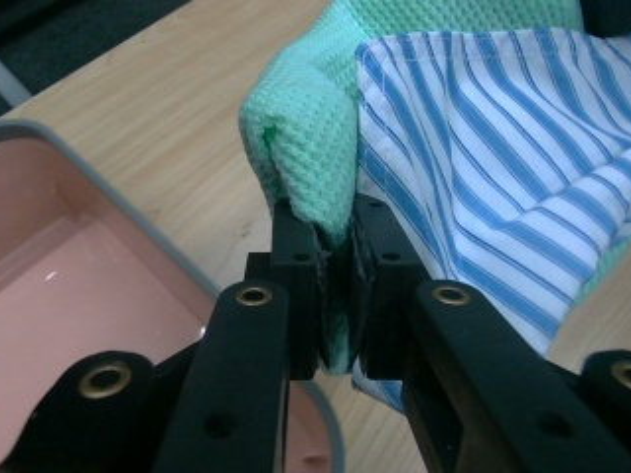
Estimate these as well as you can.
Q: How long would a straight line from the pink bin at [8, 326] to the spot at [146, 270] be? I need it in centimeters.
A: 9.2 centimeters
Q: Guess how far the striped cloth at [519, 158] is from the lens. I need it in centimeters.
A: 12.1 centimeters
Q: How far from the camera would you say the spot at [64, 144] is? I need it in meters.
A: 0.227 meters
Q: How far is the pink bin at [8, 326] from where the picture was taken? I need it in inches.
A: 10.4 inches
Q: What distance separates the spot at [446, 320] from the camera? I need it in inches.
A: 2.6 inches
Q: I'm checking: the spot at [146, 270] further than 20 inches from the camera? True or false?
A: False
